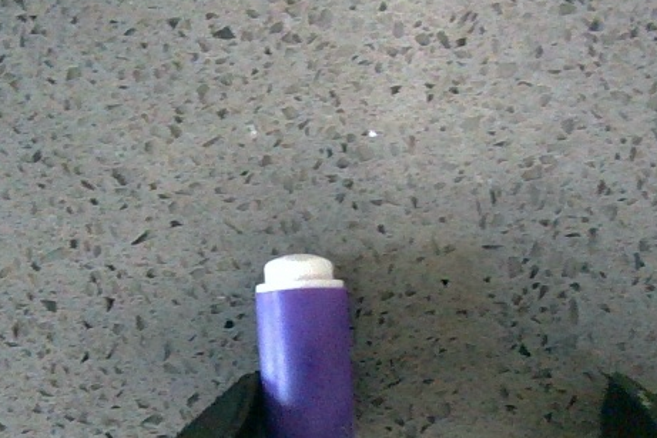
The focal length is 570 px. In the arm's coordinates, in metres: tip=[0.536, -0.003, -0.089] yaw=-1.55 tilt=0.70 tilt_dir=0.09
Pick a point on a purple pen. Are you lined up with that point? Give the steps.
Purple pen: pixel (301, 301)
Where the gripper would land if lowered vertically: (425, 397)
Offset right in the image ≈ -0.021 m
Offset up in the image ≈ 0.014 m
Image right, in the arm's axes = (cos(yaw), sin(yaw)) = (cos(-1.55), sin(-1.55)) = (0.021, -1.000)
Image up, in the arm's axes = (-sin(yaw), cos(yaw)) = (1.000, 0.021)
Move = offset right × image right + offset up × image up = -0.021 × (0.021, -1.000) + 0.014 × (1.000, 0.021) = (0.014, 0.021) m
Target = tip + move = (0.536, -0.003) + (0.014, 0.021) = (0.550, 0.018) m
Length of the move = √(0.014² + 0.021²) = 0.025 m
Lined up (within 0.02 m)? 0.025 ≥ 0.02, so no
